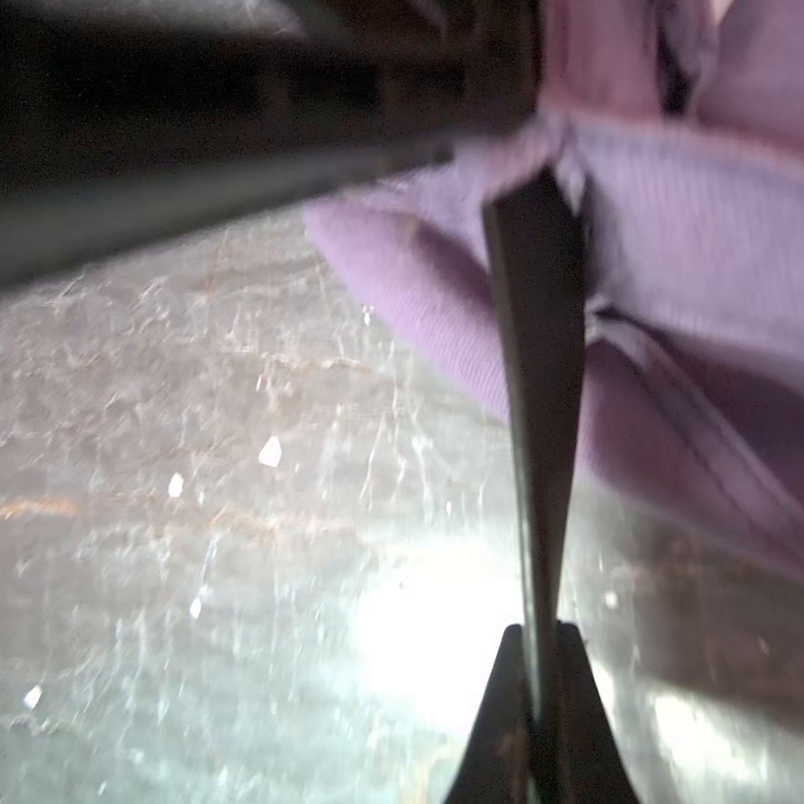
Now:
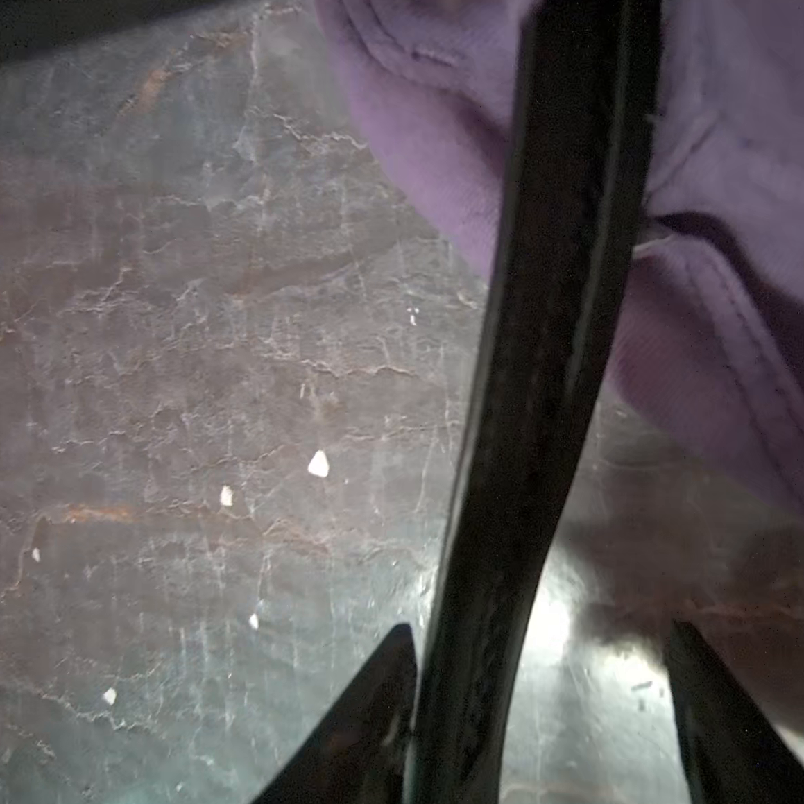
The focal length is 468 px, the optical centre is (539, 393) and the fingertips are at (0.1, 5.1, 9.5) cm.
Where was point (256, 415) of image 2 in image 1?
[211, 406]
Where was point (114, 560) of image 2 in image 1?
[50, 554]
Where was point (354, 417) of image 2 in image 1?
[308, 406]
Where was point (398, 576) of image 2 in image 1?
[342, 555]
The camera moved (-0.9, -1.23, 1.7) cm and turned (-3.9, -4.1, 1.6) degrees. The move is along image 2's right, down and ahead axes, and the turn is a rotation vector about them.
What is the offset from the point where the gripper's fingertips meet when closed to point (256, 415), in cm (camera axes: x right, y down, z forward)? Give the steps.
In image 1: (211, 406)
Lens distortion: small
Without the rotation = (211, 406) rotated by (3.9, 4.1, -1.6) degrees = (259, 383)
Shift in y = 383 − 415 = -32 px
Pixels from centre = 383 − 393 = -10 px
Depth = (focal length × move down − pixels from centre × move ahead) / shift = (468 × (-1.23) − (-10) × 1.7) / (-32) = (-575.64 − (-17)) / (-32) = -558.64 / (-32) = 17.5 cm
Right of the camera = (x − centre x) × depth / focal length = (256 − 539) × 17.5 / 468 = -10.6 cm
Down from the camera = (y − centre y) × depth / focal length = (415 − 393) × 17.5 / 468 = 0.8 cm
Offset = (right, down, depth) − fingertips = (-10.6, 0.8, 17.5) − (0.1, 5.1, 9.5) = (-10.7, -4.3, 8.0) cm
Between the fingers? no
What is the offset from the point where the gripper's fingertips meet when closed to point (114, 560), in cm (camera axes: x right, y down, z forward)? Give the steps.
In image 1: (50, 554)
Lens distortion: small
Without the rotation = (50, 554) rotated by (3.9, 4.1, -1.6) degrees = (128, 522)
Shift in y = 522 − 560 = -38 px
Pixels from centre = 522 − 393 = 129 px
Depth = (focal length × move down − pixels from centre × move ahead) / shift = (468 × (-1.23) − 129 × 1.7) / (-38) = (-575.64 − 219.3) / (-38) = -794.94 / (-38) = 20.9 cm
Right of the camera ≈ -19.1 cm
Down from the camera ≈ 7.0 cm
Offset = (right, down, depth) − fingertips = (-19.1, 7.0, 20.9) − (0.1, 5.1, 9.5) = (-19.2, 1.9, 11.4) cm
Between the fingers? no
